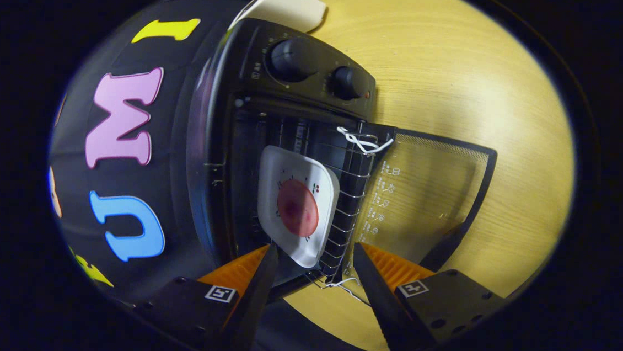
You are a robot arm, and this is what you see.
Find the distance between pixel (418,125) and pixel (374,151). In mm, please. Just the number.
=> 79
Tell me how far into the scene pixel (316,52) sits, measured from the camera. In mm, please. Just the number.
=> 103
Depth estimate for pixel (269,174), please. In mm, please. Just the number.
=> 248
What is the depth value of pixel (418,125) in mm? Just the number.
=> 176
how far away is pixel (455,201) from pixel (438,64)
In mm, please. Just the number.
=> 189
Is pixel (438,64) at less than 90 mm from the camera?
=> No
